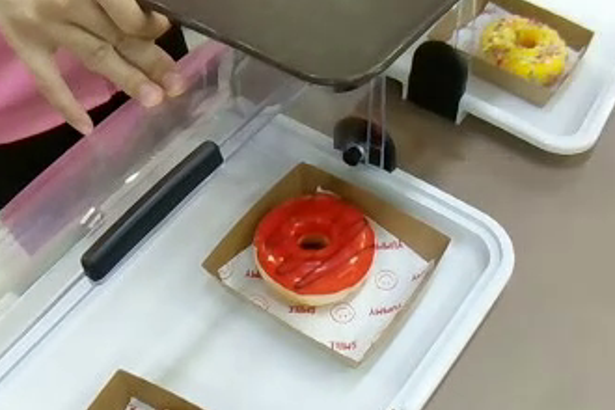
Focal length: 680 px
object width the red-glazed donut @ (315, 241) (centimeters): 9
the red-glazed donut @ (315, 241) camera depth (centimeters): 51
